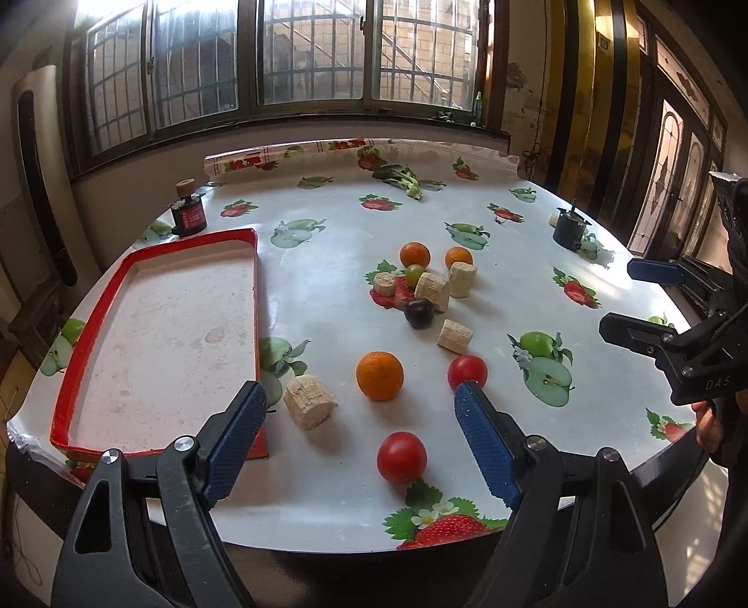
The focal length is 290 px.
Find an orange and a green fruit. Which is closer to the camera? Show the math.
Orange: pixel (380, 374), depth ≈ 19.7 cm
Green fruit: pixel (536, 343), depth ≈ 25.5 cm
Depths: 19.7 < 25.5
Answer: orange
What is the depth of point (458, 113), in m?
1.233
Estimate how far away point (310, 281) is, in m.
0.322
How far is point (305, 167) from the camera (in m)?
0.652
